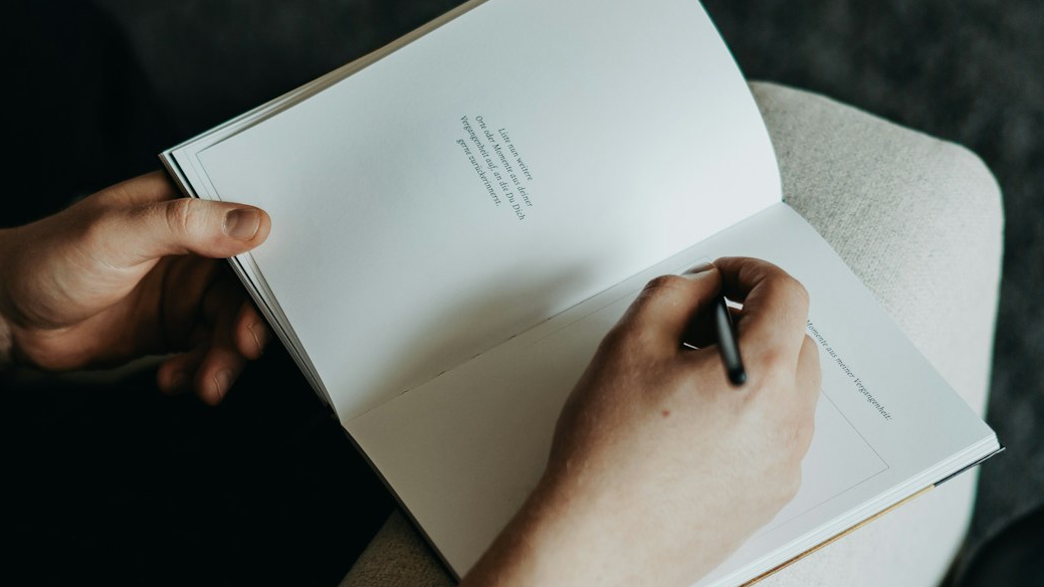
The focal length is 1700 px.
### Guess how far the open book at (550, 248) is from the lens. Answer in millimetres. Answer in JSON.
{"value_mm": 604}

